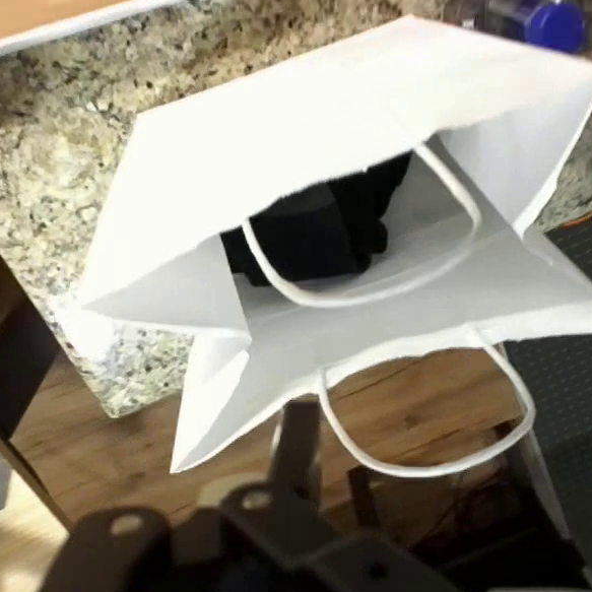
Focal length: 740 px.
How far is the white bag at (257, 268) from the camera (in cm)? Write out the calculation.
Actual size: about 21.8 cm
Endpoints: (76, 294), (538, 230)
Apparent size = sqrt((538 - 76)^2 + (294 - 230)^2) = 466 px
Depth = focal length * actual size / apparent size = 740 * 21.8 / 466 = 34.6 cm
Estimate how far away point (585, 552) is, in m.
2.023
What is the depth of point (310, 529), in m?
0.108
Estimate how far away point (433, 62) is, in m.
0.398
